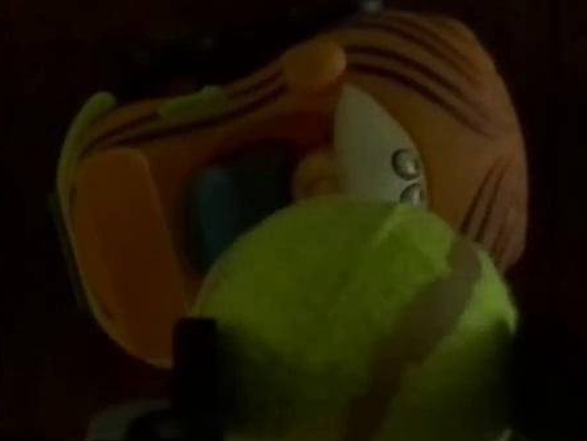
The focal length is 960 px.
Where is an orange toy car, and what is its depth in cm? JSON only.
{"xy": [375, 118], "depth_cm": 21.5}
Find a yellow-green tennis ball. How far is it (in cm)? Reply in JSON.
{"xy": [356, 296], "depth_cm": 16.2}
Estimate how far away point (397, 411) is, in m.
0.16
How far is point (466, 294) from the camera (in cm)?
16.3
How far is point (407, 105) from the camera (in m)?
0.22
